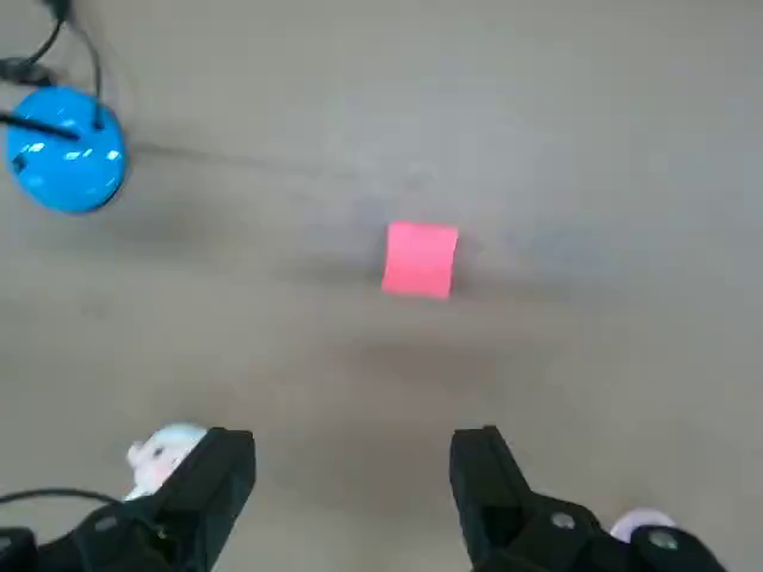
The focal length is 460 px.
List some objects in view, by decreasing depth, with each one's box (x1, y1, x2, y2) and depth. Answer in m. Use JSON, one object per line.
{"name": "white toy figurine", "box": [610, 508, 676, 542], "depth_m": 0.554}
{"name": "blue round object", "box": [6, 87, 128, 213], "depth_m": 0.524}
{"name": "white toy figurine", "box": [125, 423, 206, 500], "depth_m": 0.509}
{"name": "pink sticky note", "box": [382, 222, 458, 299], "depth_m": 0.408}

